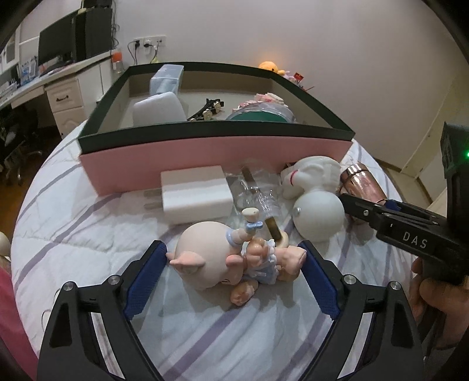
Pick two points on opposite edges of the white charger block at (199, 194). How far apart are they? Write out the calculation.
True span: about 4.9 cm
Edge pixels: (162, 199), (230, 190)
Apparent span = sqrt((230 - 162)^2 + (199 - 190)^2) = 69 px
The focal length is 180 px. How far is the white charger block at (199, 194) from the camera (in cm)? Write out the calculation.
Distance = focal length * true span / apparent span = 180 * 4.9 / 69 = 12.8 cm
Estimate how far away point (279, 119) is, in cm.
15.1
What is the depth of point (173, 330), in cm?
7.8
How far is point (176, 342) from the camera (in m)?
0.074
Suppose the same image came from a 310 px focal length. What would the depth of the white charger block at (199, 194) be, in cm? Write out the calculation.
Distance = focal length * true span / apparent span = 310 * 4.9 / 69 = 22.0 cm
